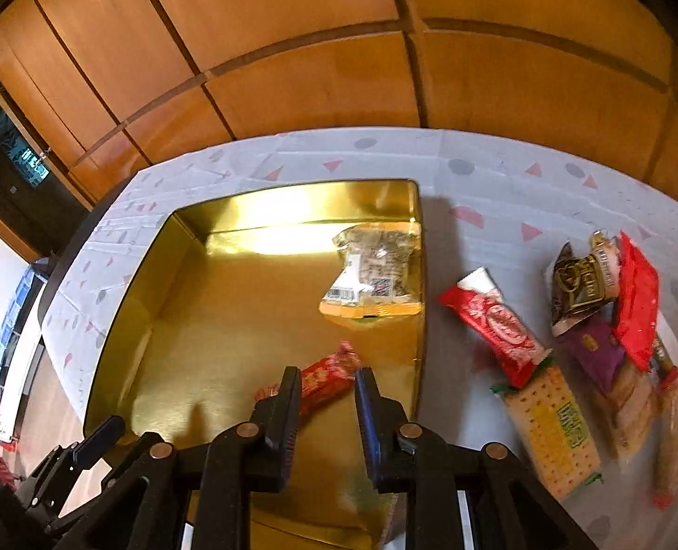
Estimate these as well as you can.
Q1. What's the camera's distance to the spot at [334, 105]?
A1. ~0.401m

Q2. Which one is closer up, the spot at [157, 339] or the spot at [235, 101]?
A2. the spot at [157, 339]

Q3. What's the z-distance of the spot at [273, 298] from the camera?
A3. ~0.248m

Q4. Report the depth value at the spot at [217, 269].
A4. ~0.288m

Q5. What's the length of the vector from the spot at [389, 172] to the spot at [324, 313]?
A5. ~0.187m

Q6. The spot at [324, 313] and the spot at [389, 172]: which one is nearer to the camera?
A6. the spot at [324, 313]

